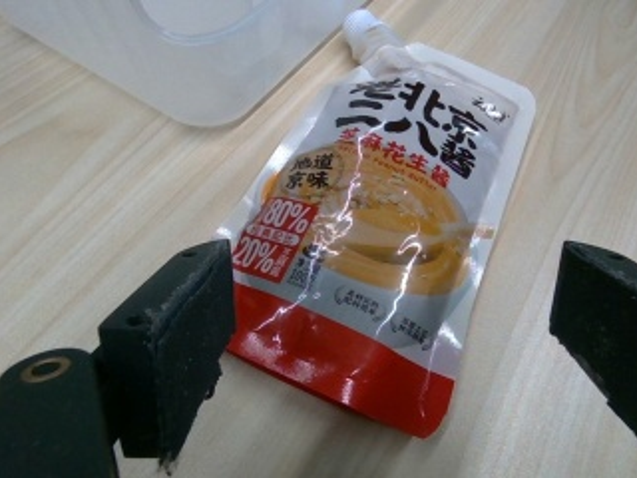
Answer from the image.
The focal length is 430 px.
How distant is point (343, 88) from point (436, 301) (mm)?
100 millimetres
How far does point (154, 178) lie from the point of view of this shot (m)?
0.17 metres
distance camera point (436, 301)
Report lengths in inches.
5 inches
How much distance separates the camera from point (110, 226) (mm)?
163 millimetres
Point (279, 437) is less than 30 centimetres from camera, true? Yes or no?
yes
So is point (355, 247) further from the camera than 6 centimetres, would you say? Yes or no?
yes
